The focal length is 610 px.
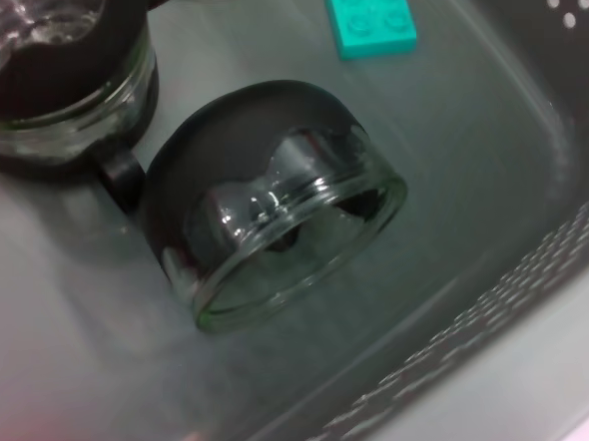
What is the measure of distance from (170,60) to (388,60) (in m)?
0.088

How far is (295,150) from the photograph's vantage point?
0.162m

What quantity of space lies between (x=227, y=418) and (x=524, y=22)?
18.8 cm

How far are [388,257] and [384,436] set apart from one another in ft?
0.549

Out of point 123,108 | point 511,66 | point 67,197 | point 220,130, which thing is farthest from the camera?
point 511,66

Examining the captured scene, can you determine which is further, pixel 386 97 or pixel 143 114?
pixel 386 97

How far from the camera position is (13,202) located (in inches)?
8.58

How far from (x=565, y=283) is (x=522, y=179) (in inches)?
7.24

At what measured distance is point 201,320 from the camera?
0.171m

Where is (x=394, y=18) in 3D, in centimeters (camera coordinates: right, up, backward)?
(4.1, 8.2, -25.0)

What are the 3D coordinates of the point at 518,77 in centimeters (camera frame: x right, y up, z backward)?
(9.1, 5.8, -25.2)

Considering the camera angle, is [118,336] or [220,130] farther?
[118,336]

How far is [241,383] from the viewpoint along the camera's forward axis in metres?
0.202

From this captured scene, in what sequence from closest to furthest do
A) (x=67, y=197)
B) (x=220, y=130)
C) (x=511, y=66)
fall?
(x=220, y=130) → (x=67, y=197) → (x=511, y=66)

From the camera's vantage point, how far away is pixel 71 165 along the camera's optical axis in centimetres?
19.3

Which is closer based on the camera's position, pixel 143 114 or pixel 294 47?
pixel 143 114

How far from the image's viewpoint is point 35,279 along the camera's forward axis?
0.209 meters

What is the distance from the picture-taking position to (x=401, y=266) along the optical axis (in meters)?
0.221

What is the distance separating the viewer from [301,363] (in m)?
0.206

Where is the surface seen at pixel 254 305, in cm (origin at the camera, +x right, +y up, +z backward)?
(-1.4, -2.9, -20.7)

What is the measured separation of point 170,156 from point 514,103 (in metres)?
0.150

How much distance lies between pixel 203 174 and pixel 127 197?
0.042 metres

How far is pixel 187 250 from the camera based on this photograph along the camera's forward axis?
0.163 meters
